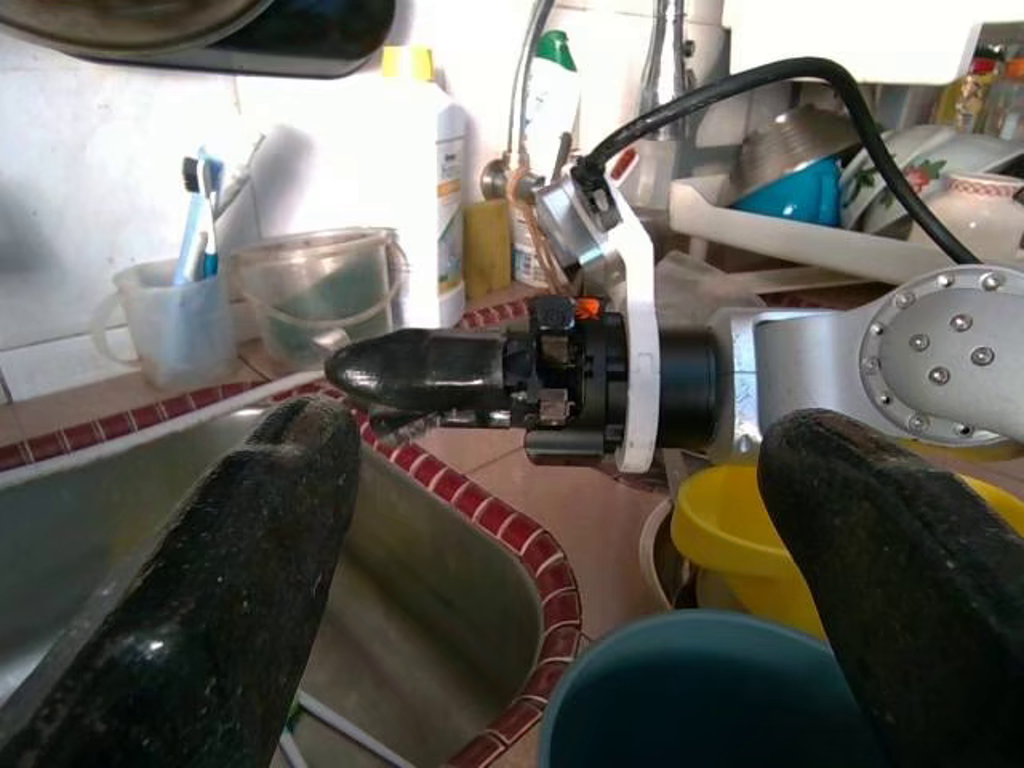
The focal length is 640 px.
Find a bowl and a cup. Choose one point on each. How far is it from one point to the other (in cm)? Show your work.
Bowl: at (805, 135), depth ≈ 72.7 cm
Cup: at (180, 324), depth ≈ 43.0 cm
Offset across the image ≈ 60.6 cm
Depth offset = 72.7 − 43.0 = 29.7 cm
Straight-line distance = √(offset across the image² + depth offset²) = √(60.6² + 29.7²) = 67.5 cm
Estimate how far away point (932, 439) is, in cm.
19.3
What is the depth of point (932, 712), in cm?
6.5
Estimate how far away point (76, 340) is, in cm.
44.4
